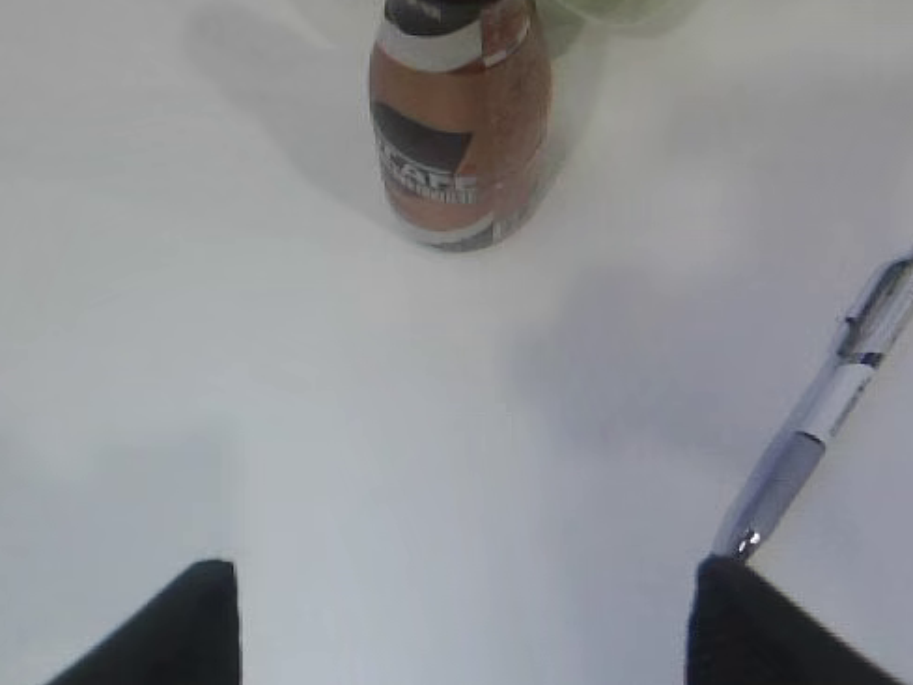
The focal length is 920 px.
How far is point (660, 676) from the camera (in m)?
0.310
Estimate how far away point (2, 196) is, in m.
0.360
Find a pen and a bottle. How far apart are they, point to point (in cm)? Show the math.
Pen: at (876, 320), depth ≈ 33.2 cm
Bottle: at (460, 62), depth ≈ 24.5 cm
Offset across the image ≈ 16.3 cm
Depth offset = 33.2 - 24.5 = 8.7 cm
Total distance = √(offset across the image² + depth offset²) = √(16.3² + 8.7²) = 18.5 cm
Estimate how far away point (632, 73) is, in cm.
36.8
